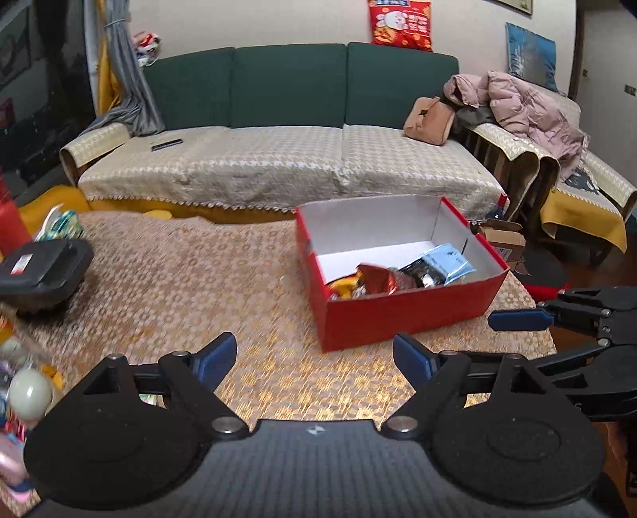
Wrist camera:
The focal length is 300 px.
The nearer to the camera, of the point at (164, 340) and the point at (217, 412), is the point at (217, 412).
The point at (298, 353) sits 393 millimetres from the camera.
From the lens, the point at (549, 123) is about 941 millimetres away.
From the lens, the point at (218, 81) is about 1363 millimetres away.
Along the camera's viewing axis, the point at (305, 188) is 1070 millimetres out.
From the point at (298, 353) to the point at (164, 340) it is 204 millimetres.
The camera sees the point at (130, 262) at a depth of 527 millimetres.
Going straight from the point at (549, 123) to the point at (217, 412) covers 1570 millimetres.
